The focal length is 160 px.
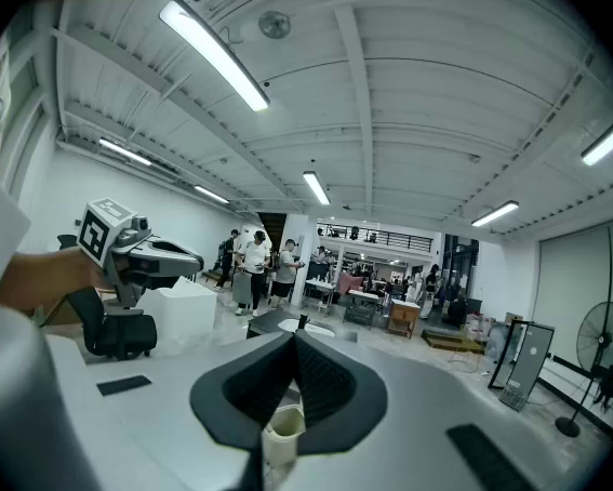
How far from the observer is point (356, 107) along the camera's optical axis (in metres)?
1.366

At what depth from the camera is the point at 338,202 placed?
3.917 metres

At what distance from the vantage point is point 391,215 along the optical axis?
3.902 meters

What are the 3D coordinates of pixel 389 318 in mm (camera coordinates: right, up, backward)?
(2053, -1763, -3567)

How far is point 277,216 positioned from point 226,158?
9.488ft

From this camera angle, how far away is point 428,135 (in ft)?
4.570

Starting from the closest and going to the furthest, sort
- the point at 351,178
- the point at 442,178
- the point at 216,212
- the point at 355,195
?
the point at 442,178 < the point at 351,178 < the point at 355,195 < the point at 216,212

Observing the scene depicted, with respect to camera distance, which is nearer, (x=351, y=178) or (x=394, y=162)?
(x=394, y=162)

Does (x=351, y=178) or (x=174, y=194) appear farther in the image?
(x=174, y=194)

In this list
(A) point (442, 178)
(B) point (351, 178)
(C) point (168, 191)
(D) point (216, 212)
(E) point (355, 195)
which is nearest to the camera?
(A) point (442, 178)

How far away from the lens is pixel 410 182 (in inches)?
94.51

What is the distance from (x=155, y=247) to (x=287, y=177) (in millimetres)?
3424

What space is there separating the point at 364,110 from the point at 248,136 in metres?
1.662

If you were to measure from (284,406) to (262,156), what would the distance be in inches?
132.95

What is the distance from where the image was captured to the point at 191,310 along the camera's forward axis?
68.23 inches

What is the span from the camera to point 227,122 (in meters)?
1.796

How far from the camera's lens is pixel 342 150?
84.04 inches

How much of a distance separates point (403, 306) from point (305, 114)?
3.997 meters

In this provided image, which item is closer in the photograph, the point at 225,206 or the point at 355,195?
the point at 355,195

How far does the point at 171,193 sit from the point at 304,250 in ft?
14.661

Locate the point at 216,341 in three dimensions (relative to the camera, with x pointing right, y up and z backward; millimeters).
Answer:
(-1196, -1277, -1811)

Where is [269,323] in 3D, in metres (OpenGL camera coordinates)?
(-0.287, -0.617, -1.188)

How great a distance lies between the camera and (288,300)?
4.455m
